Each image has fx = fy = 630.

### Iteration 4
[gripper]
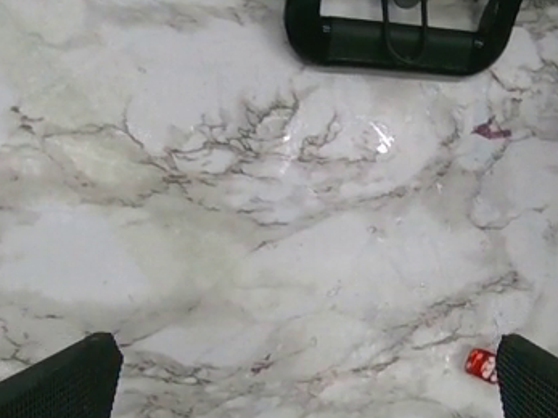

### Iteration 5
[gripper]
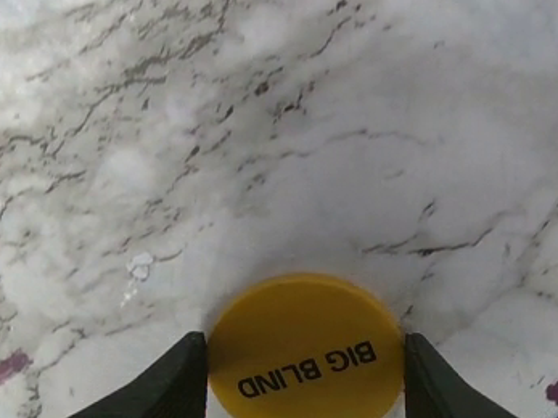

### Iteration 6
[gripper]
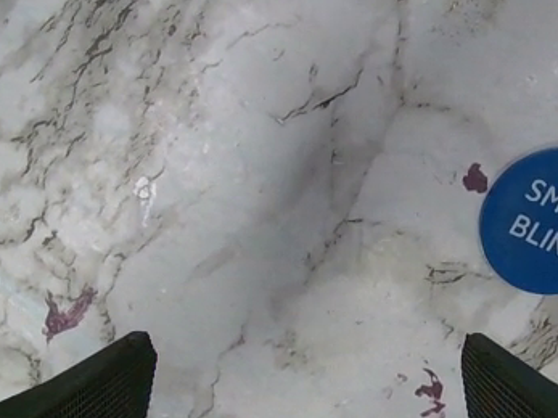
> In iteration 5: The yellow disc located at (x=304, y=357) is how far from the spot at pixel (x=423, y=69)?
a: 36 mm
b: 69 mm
b
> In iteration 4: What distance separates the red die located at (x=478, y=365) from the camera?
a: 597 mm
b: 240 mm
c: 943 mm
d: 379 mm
d
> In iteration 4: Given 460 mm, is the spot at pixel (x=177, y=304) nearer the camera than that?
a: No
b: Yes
b
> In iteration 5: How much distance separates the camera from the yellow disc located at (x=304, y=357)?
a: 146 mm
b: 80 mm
a
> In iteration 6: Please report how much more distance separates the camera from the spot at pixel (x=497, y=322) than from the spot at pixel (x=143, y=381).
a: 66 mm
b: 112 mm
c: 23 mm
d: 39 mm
a
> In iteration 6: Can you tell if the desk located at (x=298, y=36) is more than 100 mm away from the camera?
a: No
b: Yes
b
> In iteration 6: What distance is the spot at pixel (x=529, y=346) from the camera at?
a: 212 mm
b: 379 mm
a
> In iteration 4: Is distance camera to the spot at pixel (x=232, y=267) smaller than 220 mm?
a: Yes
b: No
b
